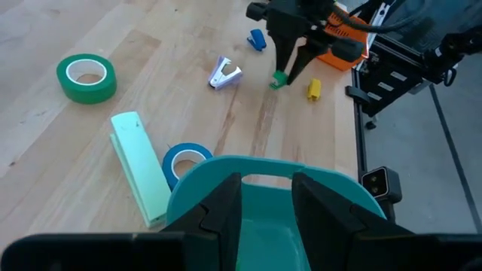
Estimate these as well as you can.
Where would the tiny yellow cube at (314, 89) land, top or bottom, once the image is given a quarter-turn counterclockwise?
top
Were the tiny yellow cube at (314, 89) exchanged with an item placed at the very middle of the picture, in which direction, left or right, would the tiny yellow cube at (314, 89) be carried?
left
